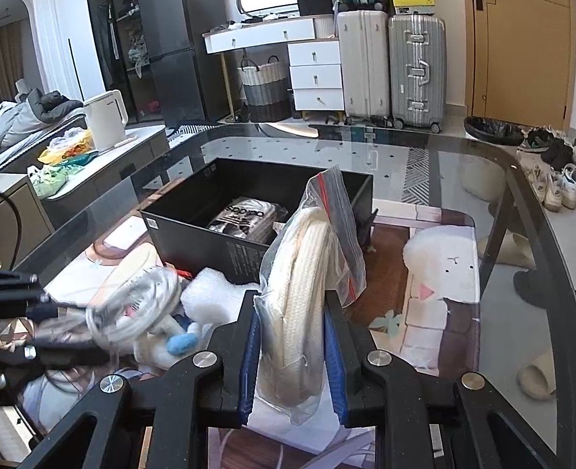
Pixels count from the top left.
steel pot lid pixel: steel pot lid not found
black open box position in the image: column 199, row 247
